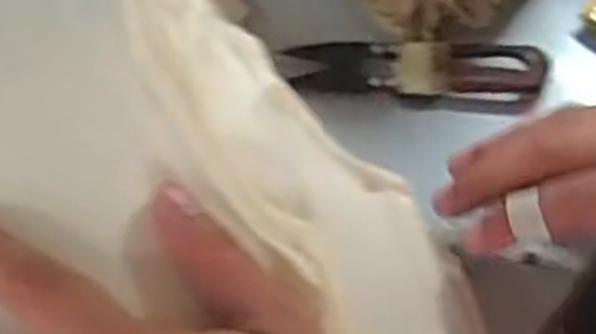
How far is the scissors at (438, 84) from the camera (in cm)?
46.6
